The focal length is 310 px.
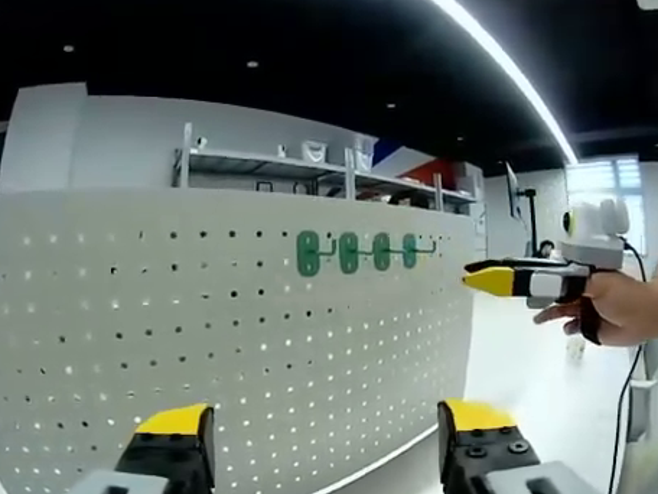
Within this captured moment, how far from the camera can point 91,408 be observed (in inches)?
6.63

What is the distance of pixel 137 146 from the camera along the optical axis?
2.21 metres

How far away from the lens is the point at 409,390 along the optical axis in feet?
1.30

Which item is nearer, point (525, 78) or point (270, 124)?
point (525, 78)

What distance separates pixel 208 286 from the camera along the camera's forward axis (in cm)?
23.9

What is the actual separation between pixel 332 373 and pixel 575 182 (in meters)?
6.16

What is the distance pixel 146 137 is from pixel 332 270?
2.73m

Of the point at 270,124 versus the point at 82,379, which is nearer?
the point at 82,379

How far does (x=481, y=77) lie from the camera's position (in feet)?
8.58

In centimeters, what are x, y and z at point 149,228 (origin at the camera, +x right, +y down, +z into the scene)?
(-14.1, -1.6, 21.1)

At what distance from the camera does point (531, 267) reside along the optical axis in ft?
0.83

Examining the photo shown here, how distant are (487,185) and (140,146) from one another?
5.46 metres

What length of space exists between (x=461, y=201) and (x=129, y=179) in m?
4.07

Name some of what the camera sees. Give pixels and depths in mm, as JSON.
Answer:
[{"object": "white pegboard mounting plate", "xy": [173, 344], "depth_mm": 219}]

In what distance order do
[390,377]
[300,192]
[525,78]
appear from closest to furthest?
[390,377] < [525,78] < [300,192]

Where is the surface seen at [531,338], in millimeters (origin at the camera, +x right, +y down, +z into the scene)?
(713, 308, 863)

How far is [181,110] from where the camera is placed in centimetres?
244.7

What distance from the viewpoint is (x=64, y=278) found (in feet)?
0.55
